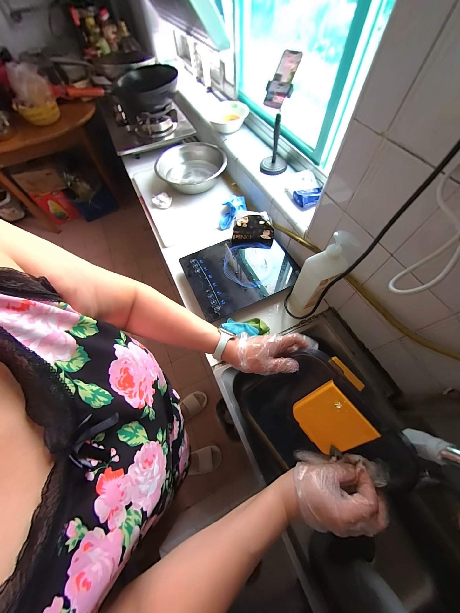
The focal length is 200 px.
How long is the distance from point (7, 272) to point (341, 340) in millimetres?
723

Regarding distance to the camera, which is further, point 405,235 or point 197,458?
point 197,458

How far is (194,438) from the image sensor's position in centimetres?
122.7

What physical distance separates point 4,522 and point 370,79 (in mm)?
714

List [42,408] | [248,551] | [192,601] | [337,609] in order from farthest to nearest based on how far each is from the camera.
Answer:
[337,609]
[248,551]
[192,601]
[42,408]

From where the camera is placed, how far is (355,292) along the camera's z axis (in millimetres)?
584

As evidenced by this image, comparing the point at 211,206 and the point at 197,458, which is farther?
the point at 197,458

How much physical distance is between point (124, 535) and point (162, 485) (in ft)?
0.203

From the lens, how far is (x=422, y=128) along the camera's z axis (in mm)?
327

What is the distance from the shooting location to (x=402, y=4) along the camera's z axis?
29.5 cm

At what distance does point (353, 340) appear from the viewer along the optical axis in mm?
658

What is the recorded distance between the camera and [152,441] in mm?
260

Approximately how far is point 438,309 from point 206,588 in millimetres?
560

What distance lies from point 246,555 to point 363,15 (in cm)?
104.7

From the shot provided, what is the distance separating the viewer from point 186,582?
9.44 inches

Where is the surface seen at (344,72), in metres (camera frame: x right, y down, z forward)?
(0.311, -0.638, 0.557)

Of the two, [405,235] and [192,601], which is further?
[405,235]

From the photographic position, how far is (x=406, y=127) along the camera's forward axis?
338 millimetres

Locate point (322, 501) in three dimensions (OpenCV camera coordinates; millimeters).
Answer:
(123, 259, 271)

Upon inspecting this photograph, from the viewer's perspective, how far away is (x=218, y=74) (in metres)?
1.126

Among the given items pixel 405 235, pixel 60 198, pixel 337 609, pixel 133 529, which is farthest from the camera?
pixel 60 198

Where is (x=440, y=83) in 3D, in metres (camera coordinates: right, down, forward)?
(0.297, -0.315, 0.289)

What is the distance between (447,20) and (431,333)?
46.9cm
